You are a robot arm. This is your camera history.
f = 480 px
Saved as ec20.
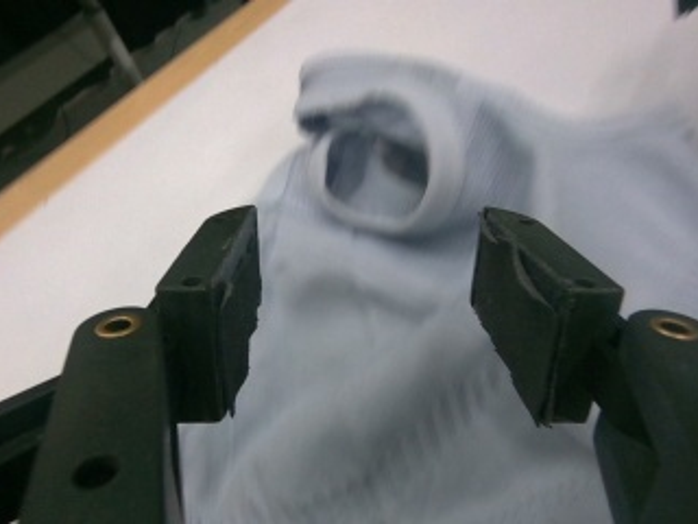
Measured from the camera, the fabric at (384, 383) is 18.8 cm away.
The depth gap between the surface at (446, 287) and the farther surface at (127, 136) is 18.0 cm.
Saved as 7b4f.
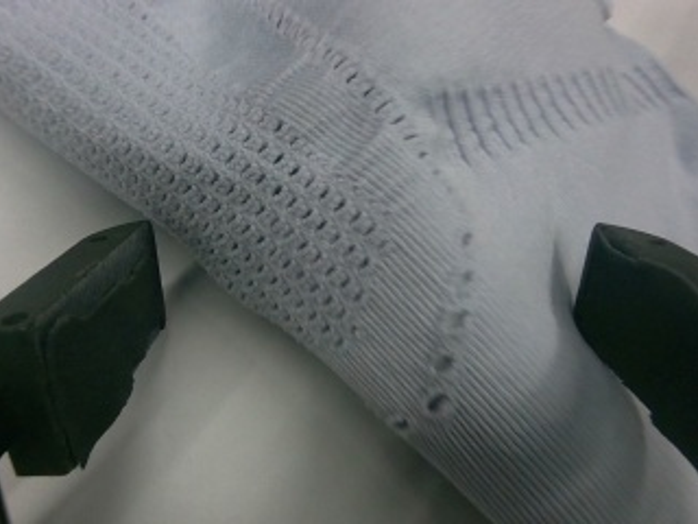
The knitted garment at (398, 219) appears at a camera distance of 6.8 cm.
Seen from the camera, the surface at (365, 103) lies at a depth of 7.2 cm.
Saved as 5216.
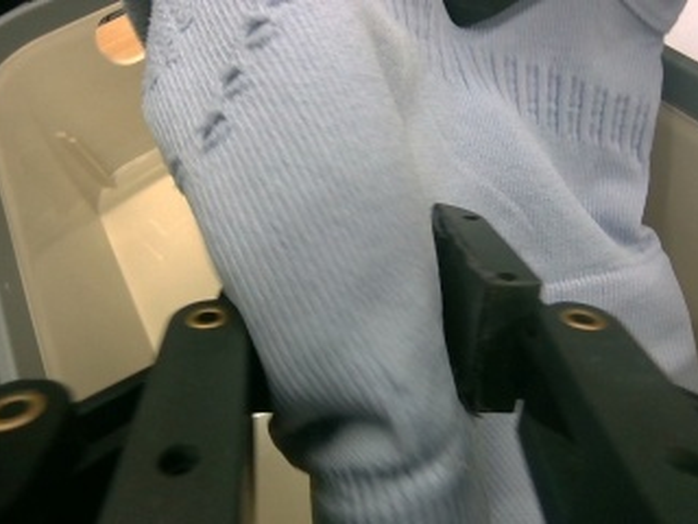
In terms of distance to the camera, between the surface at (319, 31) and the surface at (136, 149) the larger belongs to the surface at (136, 149).
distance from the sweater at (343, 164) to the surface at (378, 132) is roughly 1.0 cm
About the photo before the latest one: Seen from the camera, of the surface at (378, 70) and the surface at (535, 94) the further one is the surface at (535, 94).
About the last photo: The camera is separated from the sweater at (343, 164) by 7.5 cm.
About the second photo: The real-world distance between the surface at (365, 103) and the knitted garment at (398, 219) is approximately 1.9 cm.
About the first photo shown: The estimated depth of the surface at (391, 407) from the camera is 18.4 cm.
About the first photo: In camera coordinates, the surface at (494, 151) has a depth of 23.3 cm.
